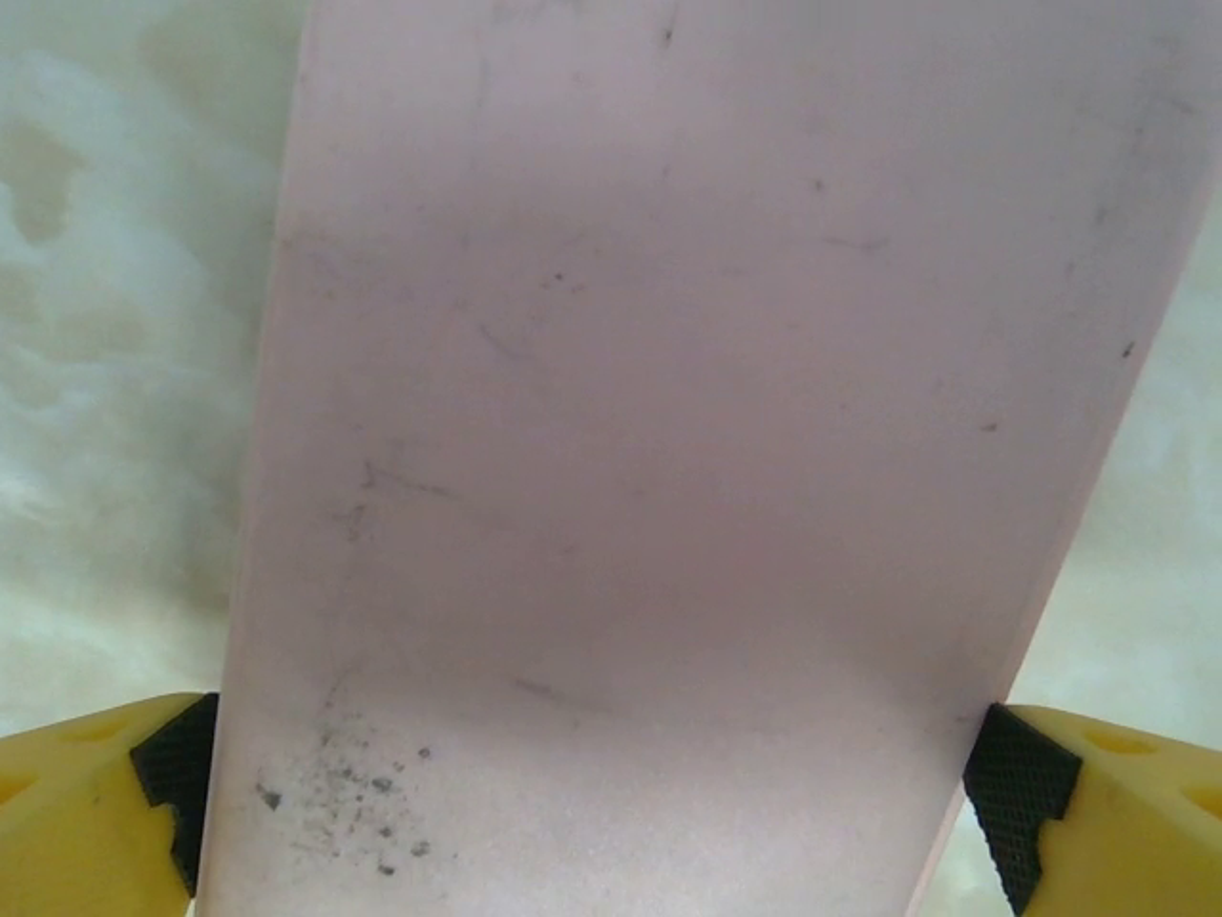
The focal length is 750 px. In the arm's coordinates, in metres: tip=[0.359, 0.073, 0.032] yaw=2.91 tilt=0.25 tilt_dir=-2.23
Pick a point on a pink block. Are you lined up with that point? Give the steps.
Pink block: at (669, 419)
Going straight down, the gripper lands at: (604, 739)
Offset right in the picture ≈ 0.006 m
Offset up in the picture ≈ 0.041 m
Picture right, in the arm's axes = (cos(yaw), sin(yaw)) = (cos(2.91), sin(2.91)) = (-0.973, 0.230)
Picture up, in the arm's axes = (-sin(yaw), cos(yaw)) = (-0.230, -0.973)
Move = offset right × picture right + offset up × picture up = 0.006 × (-0.973, 0.230) + 0.041 × (-0.230, -0.973) = (-0.015, -0.039) m
New position = tip + move = (0.359, 0.073) + (-0.015, -0.039) = (0.344, 0.034) m
Length of the move = √((-0.015)² + (-0.039)²) = 0.042 m
Lined up (within 0.02 m)? 0.042 ≥ 0.02, so no
